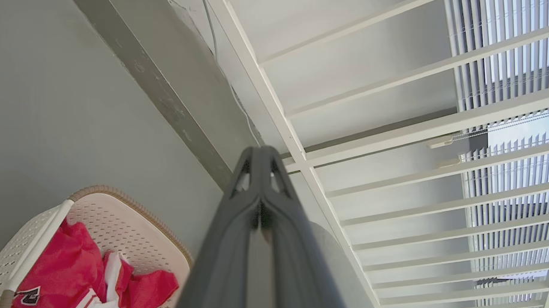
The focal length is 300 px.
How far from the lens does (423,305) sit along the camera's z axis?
1.577m

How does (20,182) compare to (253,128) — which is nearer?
(20,182)

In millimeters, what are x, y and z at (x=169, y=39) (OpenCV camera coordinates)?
(-279, -306, 745)

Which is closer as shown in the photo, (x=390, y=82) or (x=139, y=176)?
(x=139, y=176)

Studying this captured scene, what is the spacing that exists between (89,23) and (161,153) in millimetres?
337

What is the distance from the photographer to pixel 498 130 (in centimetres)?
98.0

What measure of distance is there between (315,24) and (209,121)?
476mm

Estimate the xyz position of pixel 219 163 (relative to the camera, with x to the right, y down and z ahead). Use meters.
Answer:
(-0.164, 0.027, 0.860)

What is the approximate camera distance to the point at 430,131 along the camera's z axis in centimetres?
91.3

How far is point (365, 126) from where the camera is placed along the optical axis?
1.187 meters

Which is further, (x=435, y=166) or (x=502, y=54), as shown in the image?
(x=435, y=166)

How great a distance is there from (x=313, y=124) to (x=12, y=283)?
105.5 centimetres

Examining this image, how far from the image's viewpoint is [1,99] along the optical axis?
39.9 cm

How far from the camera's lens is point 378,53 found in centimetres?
101.3

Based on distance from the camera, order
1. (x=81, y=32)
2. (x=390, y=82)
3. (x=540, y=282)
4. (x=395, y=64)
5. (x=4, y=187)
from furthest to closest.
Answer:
(x=540, y=282) > (x=395, y=64) > (x=390, y=82) > (x=81, y=32) > (x=4, y=187)

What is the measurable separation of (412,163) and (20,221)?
4.013 feet

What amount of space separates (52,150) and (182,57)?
43.7cm

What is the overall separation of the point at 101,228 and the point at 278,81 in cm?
81.2

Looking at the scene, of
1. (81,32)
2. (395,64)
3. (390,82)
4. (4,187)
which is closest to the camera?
(4,187)

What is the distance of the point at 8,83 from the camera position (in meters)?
0.413

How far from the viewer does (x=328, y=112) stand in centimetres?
115.5

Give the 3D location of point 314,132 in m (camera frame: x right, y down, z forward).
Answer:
(0.160, -0.091, 1.218)

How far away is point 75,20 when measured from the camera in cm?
56.1
